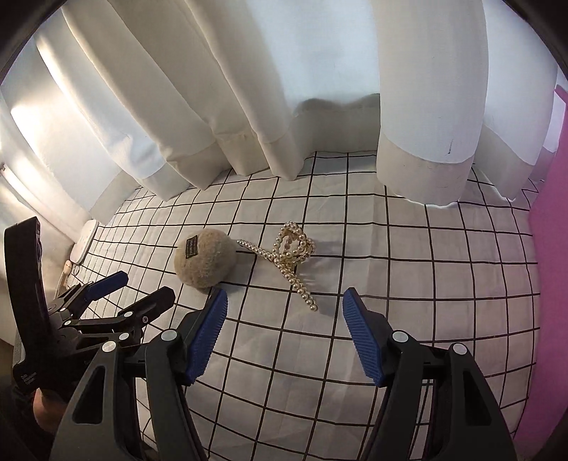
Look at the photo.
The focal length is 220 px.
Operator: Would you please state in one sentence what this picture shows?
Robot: The picture shows a view past black gripper fingers of a light, grid-lined surface holding a rounded brownish object and a beaded, ribbon-like loop, with white draped fabric in the background.
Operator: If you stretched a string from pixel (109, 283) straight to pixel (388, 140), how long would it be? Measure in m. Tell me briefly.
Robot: Straight line: 0.331 m.
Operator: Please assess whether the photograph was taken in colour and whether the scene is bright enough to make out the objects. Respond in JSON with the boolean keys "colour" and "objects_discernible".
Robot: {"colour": true, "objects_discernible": true}
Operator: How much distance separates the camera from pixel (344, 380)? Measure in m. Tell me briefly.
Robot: Pixel (344, 380) sits about 0.151 m away.
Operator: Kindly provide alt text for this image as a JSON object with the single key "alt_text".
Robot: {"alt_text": "A black gripper above a pale surface with a dark grid pattern, on which lie a rounded brownish object and a beaded, looped item, with white fabric hanging behind."}
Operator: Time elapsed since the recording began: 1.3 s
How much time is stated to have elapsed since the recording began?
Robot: The stated elapsed time is 1.3 s.
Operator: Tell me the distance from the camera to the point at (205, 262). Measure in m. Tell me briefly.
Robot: Close to 0.212 m.
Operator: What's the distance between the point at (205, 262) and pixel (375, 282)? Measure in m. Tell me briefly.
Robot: About 0.167 m apart.
